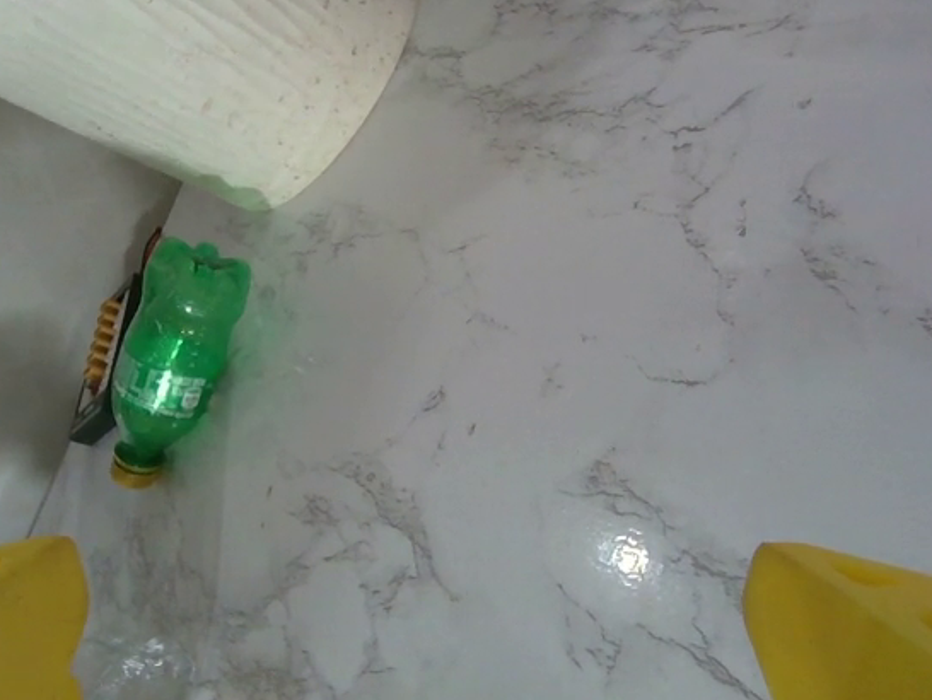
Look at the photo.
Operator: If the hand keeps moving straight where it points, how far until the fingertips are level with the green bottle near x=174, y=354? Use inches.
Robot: 10.8 inches
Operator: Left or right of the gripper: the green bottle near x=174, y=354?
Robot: left
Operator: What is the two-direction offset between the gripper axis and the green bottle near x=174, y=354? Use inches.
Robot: left 5.6 inches; down 4.4 inches
